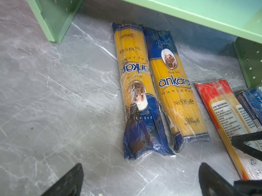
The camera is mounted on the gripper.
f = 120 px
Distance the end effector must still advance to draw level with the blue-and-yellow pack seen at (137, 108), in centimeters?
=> 11.2 centimeters
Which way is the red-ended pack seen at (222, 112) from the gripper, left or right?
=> right
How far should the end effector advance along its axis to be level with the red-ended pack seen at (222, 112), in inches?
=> 5.7 inches
